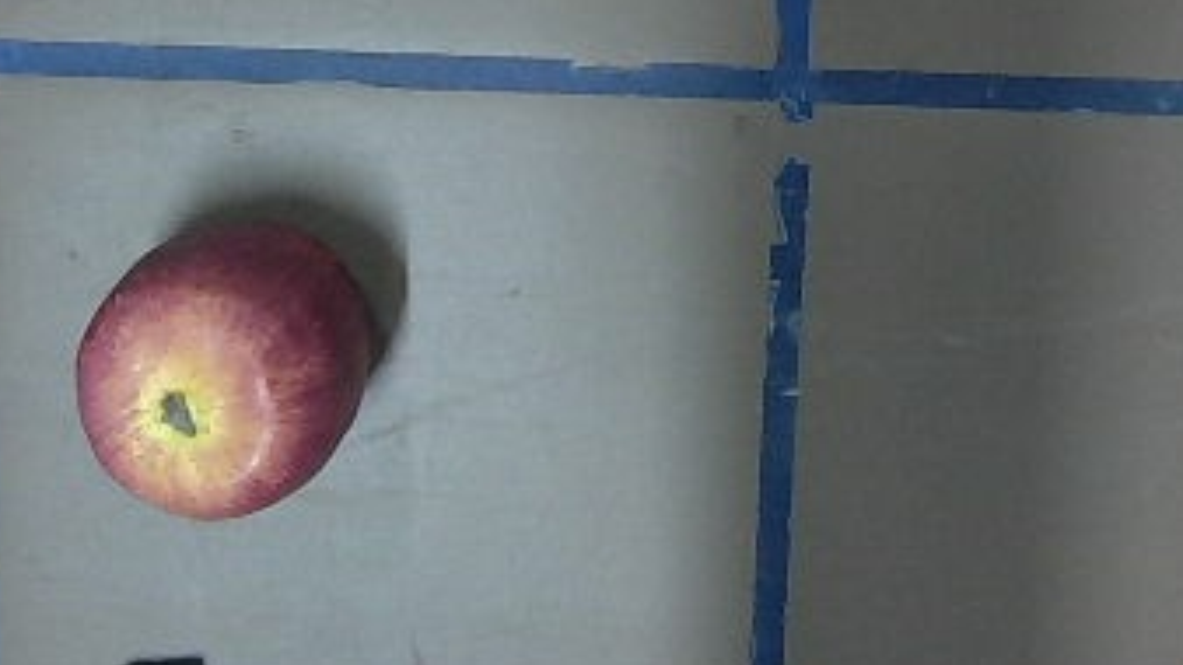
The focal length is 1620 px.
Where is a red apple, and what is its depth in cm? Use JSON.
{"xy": [229, 351], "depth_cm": 41.4}
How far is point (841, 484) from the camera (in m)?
0.480
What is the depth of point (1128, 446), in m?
0.474
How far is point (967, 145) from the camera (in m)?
0.462
